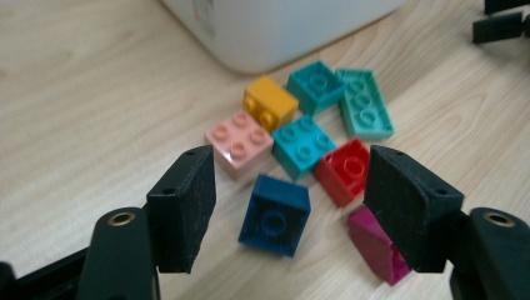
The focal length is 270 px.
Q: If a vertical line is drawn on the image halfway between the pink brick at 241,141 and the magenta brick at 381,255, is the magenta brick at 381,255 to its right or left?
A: right
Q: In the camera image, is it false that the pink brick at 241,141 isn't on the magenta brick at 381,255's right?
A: no
